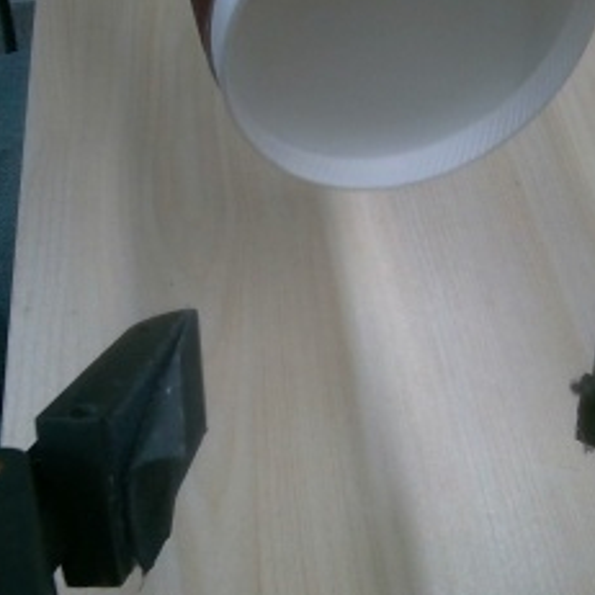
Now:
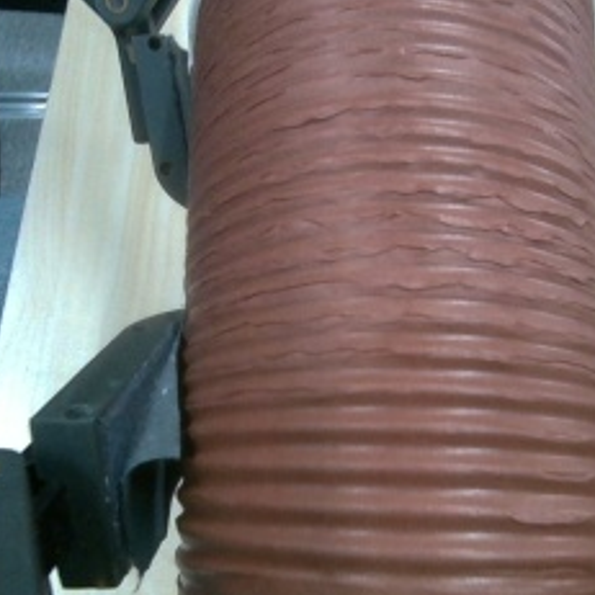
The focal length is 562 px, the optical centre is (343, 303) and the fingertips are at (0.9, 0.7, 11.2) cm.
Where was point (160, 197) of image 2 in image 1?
[165, 33]
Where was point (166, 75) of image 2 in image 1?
out of view
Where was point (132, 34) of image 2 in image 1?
out of view
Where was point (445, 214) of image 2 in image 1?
out of view
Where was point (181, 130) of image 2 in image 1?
out of view
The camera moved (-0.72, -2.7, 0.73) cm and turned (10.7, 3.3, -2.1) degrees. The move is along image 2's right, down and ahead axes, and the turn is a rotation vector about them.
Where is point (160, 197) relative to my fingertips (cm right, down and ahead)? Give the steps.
Match in image 1: (165, 33)
Lens distortion: small
Without the rotation = (165, 33) rotated by (-10.7, -3.3, 2.1) degrees = (150, 143)
Shift in y = 143 - 197 = -54 px
Pixels from centre = 143 - 303 = -160 px
Depth = (focal length · move down - pixels from centre · move ahead) / shift = (562 · (-2.7) - (-160) · 0.73) / (-54) = (-1517.4 - (-116.8)) / (-54) = -1400.6 / (-54) = 25.9 cm
Right of the camera = (x - centre x) · depth / focal length = (160 - 343) · 25.9 / 562 = -8.4 cm
Down from the camera = (y - centre y) · depth / focal length = (197 - 303) · 25.9 / 562 = -4.9 cm
From the fingertips = (right, down, depth) - fingertips = (-8.4, -4.9, 25.9) - (0.9, 0.7, 11.2) = (-9.3, -5.6, 14.7) cm
Between the fingers? no
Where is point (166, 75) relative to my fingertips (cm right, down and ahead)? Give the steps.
Match in image 1: out of view, so can't triangulate
Depth ≈ 13.1 cm
Right of the camera = (x - centre x) · depth / focal length = (166 - 343) · 13.1 / 562 = -4.1 cm
Down from the camera = (y - centre y) · depth / focal length = (75 - 303) · 13.1 / 562 = -5.3 cm
From the fingertips = (right, down, depth) - fingertips = (-4.1, -5.3, 13.1) - (0.9, 0.7, 11.2) = (-5.0, -6.0, 1.9) cm
Between the fingers? no
